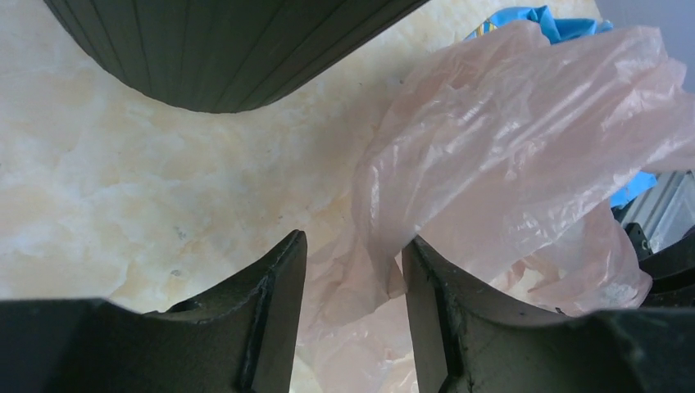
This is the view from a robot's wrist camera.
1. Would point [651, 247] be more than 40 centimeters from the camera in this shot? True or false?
True.
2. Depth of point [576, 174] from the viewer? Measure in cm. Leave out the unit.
16.1
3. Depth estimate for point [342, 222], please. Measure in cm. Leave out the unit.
28.7
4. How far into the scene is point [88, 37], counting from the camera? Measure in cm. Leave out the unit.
16.8
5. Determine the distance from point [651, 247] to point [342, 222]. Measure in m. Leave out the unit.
0.501
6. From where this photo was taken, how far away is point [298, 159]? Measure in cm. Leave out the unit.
27.2
